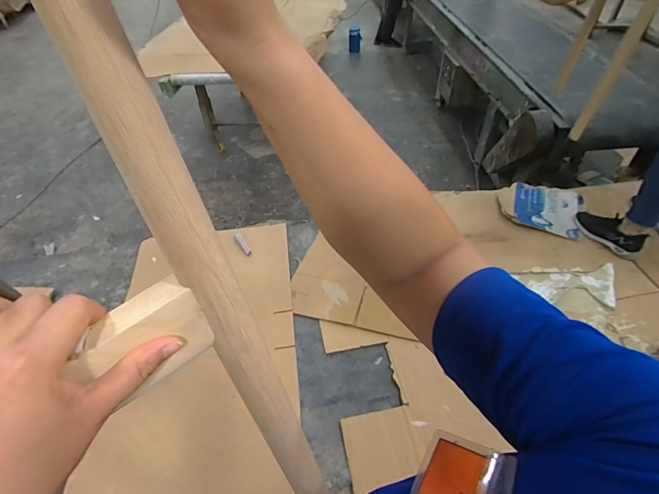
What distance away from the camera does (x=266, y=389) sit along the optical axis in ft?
1.048

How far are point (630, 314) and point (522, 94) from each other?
54.79 inches

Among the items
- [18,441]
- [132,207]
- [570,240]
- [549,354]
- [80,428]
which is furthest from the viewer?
[132,207]

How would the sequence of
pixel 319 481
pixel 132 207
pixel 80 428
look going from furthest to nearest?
pixel 132 207 > pixel 319 481 > pixel 80 428

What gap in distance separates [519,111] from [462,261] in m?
2.116

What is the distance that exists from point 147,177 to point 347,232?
0.149m

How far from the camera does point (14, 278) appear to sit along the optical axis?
4.261 ft

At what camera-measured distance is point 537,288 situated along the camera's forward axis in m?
1.166

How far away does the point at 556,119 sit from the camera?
174.7cm

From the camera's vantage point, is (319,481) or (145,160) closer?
(145,160)

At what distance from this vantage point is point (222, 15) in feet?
0.589

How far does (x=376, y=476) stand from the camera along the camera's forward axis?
817mm

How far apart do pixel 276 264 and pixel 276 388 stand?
3.225 feet

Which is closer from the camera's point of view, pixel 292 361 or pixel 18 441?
pixel 18 441

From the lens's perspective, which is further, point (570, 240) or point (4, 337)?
point (570, 240)

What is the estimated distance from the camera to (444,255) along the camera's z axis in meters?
0.309

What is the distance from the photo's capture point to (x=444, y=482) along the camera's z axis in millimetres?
275

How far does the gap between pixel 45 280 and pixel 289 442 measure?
1327mm

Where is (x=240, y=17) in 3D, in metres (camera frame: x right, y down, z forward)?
(-0.043, -0.110, 0.182)

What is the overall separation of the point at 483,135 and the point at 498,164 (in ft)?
1.323

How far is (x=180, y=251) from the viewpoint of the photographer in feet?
0.796

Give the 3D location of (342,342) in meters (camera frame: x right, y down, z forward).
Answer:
(0.036, 0.268, 1.067)

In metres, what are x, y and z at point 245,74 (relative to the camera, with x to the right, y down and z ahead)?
(-0.046, -0.095, 0.207)
